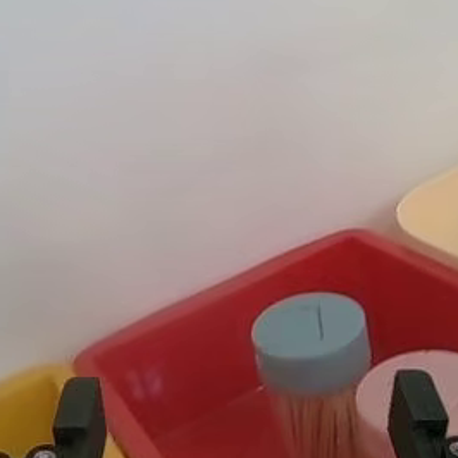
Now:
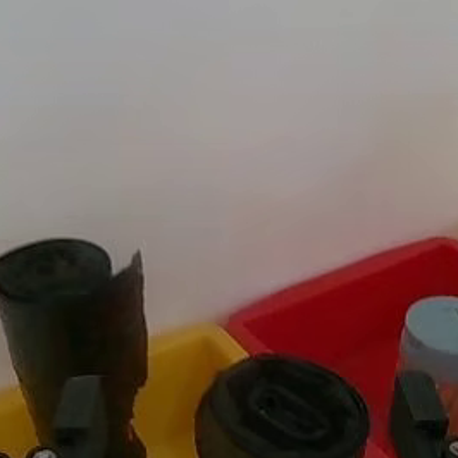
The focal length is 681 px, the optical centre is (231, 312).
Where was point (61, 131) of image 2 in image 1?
out of view
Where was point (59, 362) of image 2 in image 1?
out of view
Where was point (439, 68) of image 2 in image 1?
[292, 41]
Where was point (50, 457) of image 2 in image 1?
on the gripper
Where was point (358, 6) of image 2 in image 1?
out of view
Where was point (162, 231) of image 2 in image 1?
out of view
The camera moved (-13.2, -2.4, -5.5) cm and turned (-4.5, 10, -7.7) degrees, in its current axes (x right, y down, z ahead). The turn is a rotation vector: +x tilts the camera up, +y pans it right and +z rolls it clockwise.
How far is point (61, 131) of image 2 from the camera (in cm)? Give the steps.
In image 1: out of view, so can't triangulate
Estimated depth ≈ 29.3 cm
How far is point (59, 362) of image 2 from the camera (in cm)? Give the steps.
In image 1: out of view, so can't triangulate
Estimated depth ≈ 24.5 cm
